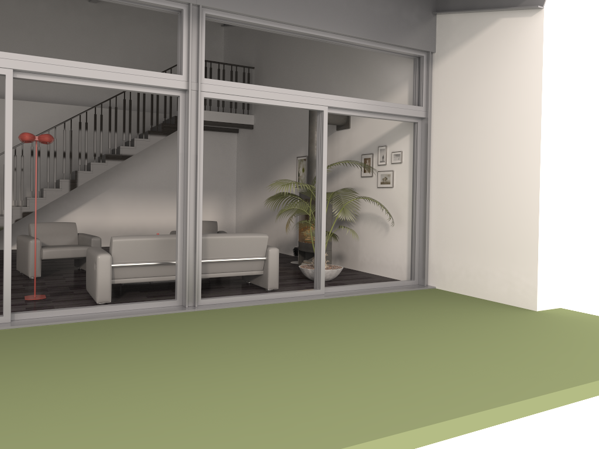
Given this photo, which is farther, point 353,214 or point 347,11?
point 353,214

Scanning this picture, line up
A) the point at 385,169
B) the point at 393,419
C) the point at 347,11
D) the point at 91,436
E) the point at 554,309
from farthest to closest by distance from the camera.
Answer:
the point at 385,169 → the point at 347,11 → the point at 554,309 → the point at 393,419 → the point at 91,436

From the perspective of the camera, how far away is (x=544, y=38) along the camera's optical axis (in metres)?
5.40

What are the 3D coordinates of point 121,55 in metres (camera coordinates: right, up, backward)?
(-4.22, 3.53, -12.31)

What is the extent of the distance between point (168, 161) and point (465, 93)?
7.53 meters

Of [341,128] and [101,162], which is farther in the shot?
[101,162]

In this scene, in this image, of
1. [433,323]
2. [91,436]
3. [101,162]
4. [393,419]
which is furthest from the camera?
[101,162]

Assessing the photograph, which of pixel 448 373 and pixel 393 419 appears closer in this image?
pixel 393 419

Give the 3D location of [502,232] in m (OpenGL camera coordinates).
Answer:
(2.28, -0.31, -5.82)

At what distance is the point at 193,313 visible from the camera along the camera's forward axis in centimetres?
506

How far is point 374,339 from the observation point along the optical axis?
166 inches

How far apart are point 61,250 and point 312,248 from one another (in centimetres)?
359

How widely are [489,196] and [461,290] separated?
1219mm

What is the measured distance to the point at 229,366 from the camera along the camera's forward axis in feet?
11.5

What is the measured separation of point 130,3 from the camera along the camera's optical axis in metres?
5.07

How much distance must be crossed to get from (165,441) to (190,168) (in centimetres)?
322

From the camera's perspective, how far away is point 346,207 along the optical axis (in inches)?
317

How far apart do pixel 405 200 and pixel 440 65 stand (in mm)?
1864

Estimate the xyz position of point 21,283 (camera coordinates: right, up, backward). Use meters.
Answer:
(-3.50, -1.00, -6.54)

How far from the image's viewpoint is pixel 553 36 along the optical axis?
215 inches

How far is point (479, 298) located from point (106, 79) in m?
4.70

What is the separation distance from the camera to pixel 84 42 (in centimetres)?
1191

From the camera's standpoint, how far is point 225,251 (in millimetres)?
6027
